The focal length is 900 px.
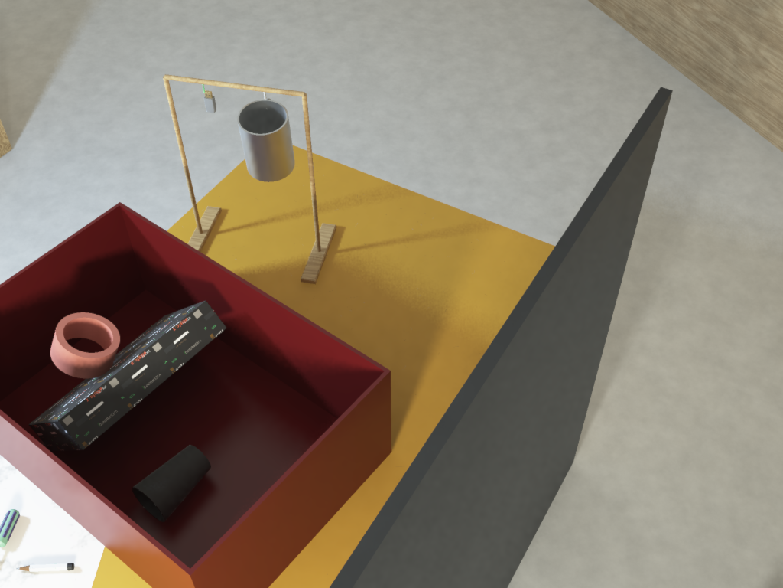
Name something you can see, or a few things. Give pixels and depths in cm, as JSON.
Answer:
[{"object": "USB stick", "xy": [209, 102], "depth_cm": 156.1}, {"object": "mug", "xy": [266, 148], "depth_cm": 151.0}]

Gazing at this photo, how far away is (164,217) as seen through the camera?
2903mm

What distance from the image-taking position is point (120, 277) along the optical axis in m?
1.653

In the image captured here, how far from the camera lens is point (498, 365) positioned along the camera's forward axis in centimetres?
109.9

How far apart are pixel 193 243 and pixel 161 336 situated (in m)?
0.412

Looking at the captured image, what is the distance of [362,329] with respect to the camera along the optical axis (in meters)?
1.660

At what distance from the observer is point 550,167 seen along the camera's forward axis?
10.033 feet

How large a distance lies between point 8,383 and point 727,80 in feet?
8.729

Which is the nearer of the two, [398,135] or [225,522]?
[225,522]

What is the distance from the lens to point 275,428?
151.3cm

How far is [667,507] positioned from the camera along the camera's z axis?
2198 mm

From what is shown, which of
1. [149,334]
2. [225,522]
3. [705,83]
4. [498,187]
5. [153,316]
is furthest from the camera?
[705,83]

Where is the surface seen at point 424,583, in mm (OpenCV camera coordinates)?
(45, 386, 1206)

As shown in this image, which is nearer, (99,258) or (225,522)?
(225,522)

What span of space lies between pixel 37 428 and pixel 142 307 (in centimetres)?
33.1

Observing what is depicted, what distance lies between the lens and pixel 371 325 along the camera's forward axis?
166.8cm

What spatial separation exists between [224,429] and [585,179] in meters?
1.869

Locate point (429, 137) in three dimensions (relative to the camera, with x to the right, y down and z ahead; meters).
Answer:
(0.133, -0.550, 3.171)
